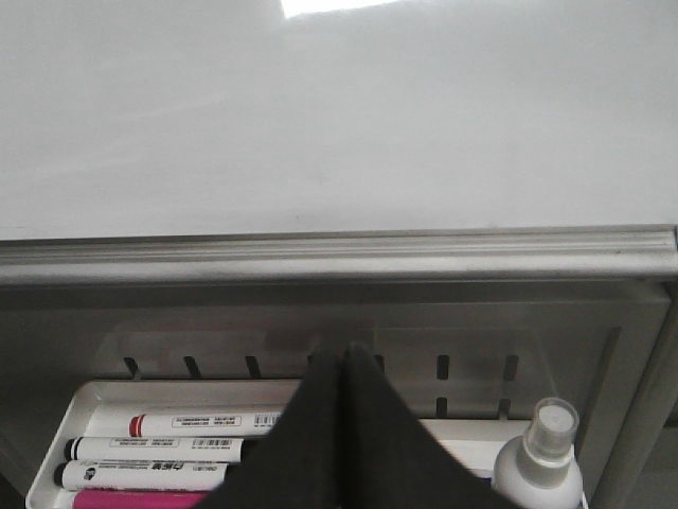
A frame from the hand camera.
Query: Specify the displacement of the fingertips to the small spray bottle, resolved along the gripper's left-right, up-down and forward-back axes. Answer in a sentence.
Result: Reaching the small spray bottle means the fingers travel 0.097 m to the right, 0.120 m down and 0.103 m forward.
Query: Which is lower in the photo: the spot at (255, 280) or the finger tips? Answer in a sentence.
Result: In the photo, the finger tips appear lower than the spot at (255, 280).
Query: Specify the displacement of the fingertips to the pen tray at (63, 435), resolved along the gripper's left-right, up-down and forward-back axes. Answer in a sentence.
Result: Reaching the pen tray means the fingers travel 0.173 m to the left, 0.155 m down and 0.167 m forward.
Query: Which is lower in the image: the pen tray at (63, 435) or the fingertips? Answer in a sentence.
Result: In the image, the pen tray at (63, 435) appears lower than the fingertips.
